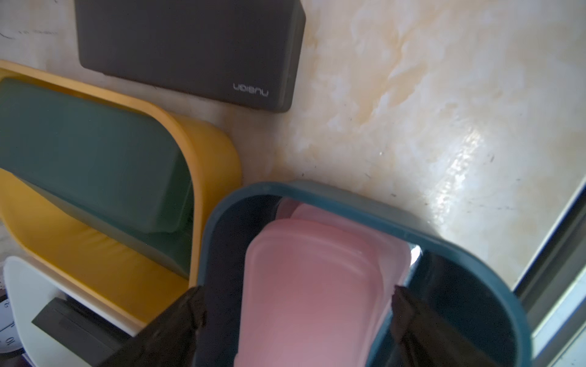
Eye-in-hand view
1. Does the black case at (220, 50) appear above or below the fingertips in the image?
Above.
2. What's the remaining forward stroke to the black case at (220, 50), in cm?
10.2 cm.
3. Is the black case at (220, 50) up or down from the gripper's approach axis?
Up.
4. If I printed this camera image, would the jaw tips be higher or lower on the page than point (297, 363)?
Higher.
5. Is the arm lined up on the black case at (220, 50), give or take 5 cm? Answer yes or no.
No.
